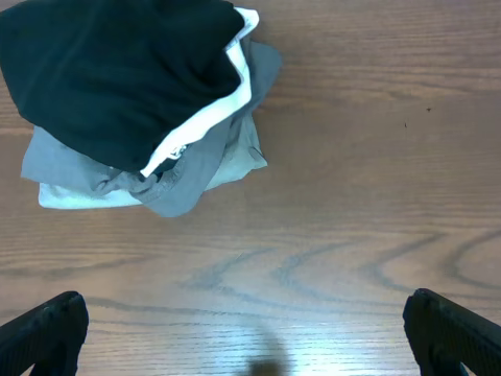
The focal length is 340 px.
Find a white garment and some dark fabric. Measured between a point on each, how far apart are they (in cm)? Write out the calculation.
White garment: at (189, 132), depth: about 34.9 cm
Dark fabric: at (115, 64), depth: about 28.4 cm
Difference across the image: about 7.0 cm
Depth difference = 34.9 - 28.4 = 6.5 cm
Total distance = sqrt(difference across the image^2 + depth difference^2) = sqrt(7.0^2 + 6.5^2) = 9.6 cm
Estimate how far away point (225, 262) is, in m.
0.434
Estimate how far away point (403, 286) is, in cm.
41.6
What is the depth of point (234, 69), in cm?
33.7
